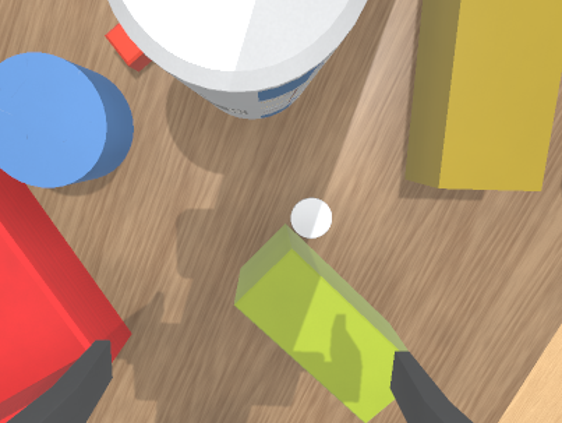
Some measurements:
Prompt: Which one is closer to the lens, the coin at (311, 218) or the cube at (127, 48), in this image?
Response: The cube.

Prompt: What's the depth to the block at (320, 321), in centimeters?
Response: About 17.2 cm.

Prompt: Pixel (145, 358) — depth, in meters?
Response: Maybe 0.228 m.

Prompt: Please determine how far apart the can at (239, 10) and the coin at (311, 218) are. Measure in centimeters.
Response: Somewhere around 14.5 cm.

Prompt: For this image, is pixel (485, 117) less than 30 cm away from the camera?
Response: yes

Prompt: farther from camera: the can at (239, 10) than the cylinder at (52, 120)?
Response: no

